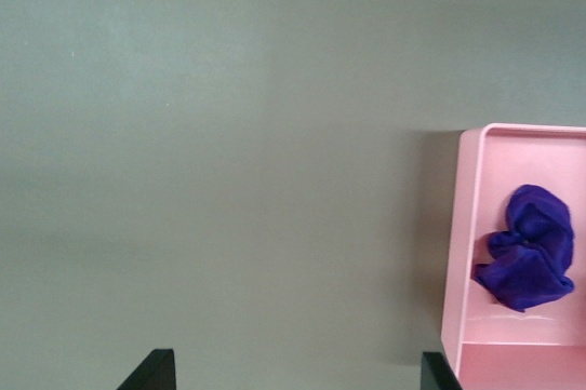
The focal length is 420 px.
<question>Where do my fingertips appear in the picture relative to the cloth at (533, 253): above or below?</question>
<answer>In the picture, the fingertips are below the cloth at (533, 253).</answer>
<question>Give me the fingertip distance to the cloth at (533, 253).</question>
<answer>That's about 42.7 cm.</answer>
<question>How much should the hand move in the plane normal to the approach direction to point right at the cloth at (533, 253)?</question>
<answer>Go 26.0 cm right and 3.3 cm down.</answer>
